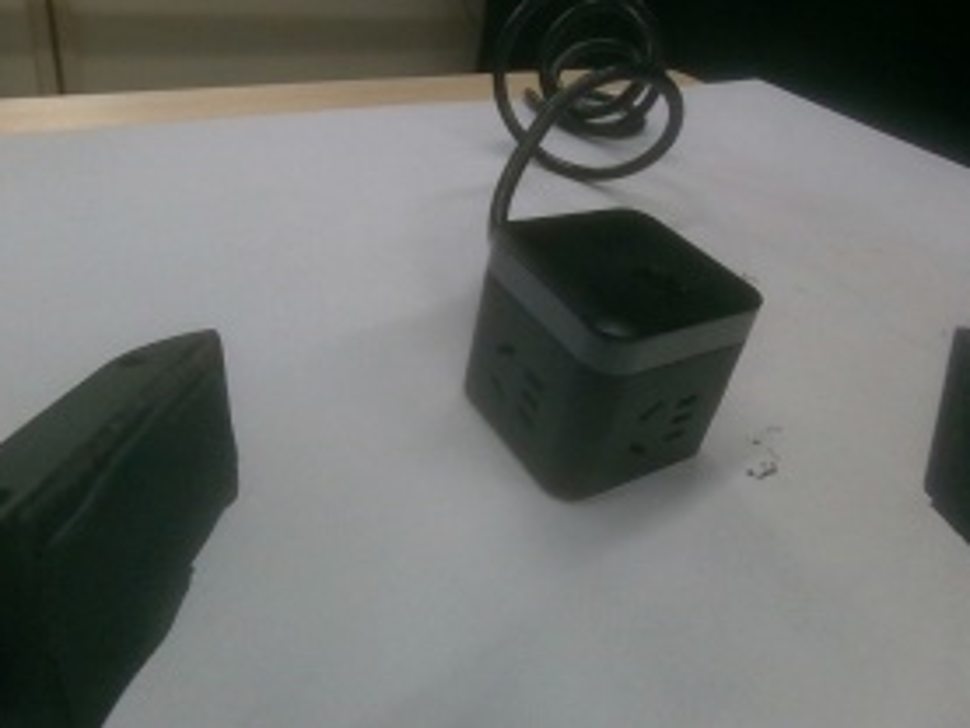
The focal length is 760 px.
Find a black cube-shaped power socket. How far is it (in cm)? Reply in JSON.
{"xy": [611, 348], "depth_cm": 18.1}
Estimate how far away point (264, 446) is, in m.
0.207
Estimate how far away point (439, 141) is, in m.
0.413
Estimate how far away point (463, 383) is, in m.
0.245
